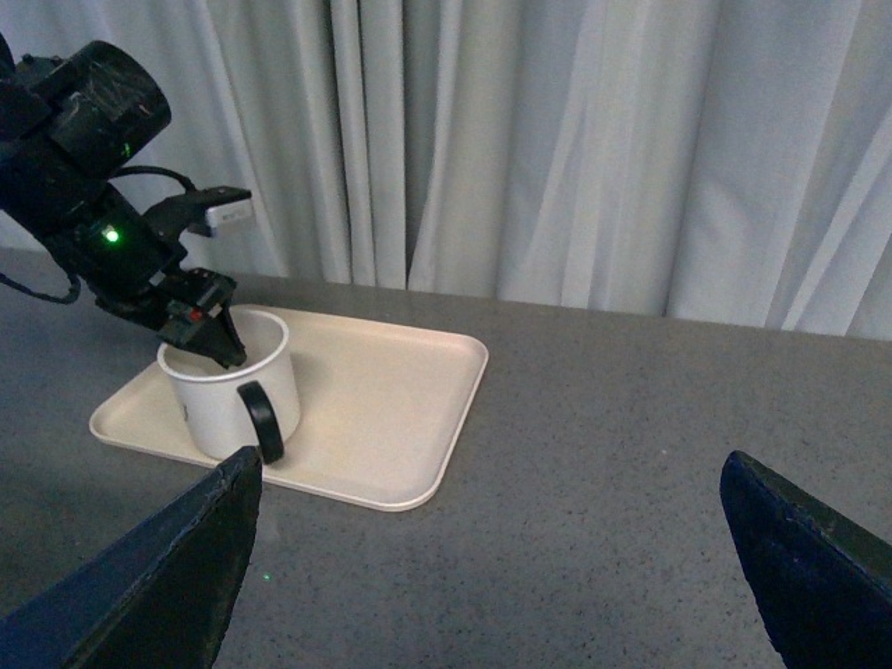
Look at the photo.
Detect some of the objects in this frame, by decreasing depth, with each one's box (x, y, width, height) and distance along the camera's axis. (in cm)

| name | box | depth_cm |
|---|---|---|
| white curtain | [0, 0, 892, 339] | 50.2 |
| beige tray | [89, 307, 399, 205] | 49.1 |
| white mug | [157, 308, 144, 155] | 38.4 |

